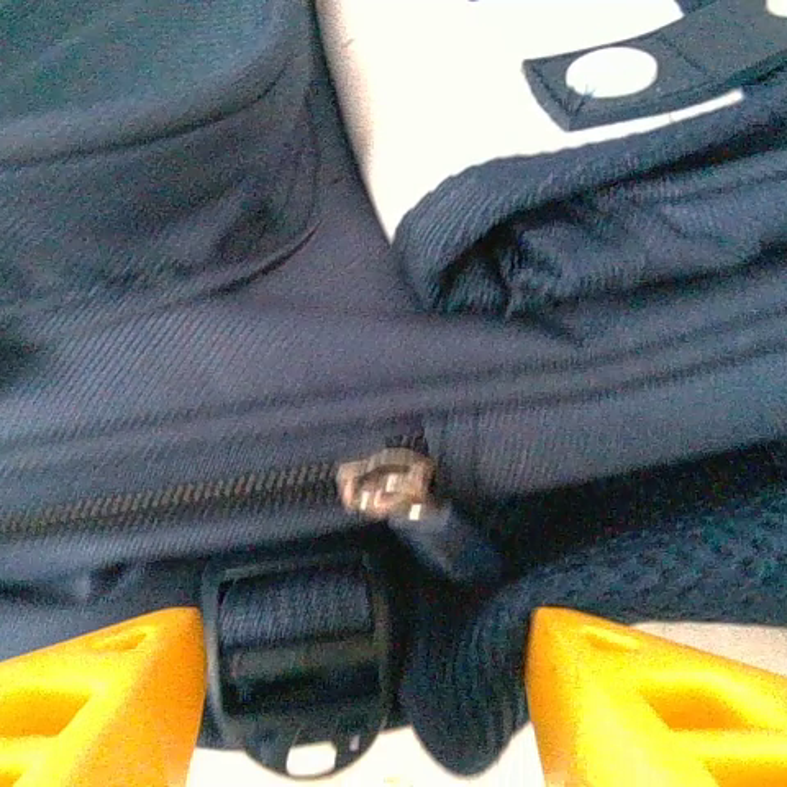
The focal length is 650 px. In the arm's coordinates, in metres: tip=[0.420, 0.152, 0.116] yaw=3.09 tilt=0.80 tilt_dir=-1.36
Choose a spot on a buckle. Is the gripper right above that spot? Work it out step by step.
Buckle: pixel (295, 630)
Spot straight below the gripper: (378, 641)
Error right in the image ~ -0.013 m
Error up in the image ~ 0.001 m
Image right, in the arm's axes = (cos(yaw), sin(yaw)) = (cos(3.09), sin(3.09)) = (-0.999, 0.052)
Image up, in the arm's axes = (-sin(yaw), cos(yaw)) = (-0.052, -0.999)
Move = error right * image right + error up * image up = -0.013 * (-0.999, 0.052) + 0.001 * (-0.052, -0.999) = (0.013, -0.002) m
Target = tip + move = (0.420, 0.152) + (0.013, -0.002) = (0.433, 0.150) m
Distance to move = sqrt(0.013**2 + (-0.002)**2) = 0.013 m
Lined up (within 0.02 m)? 0.013 < 0.02, so yes
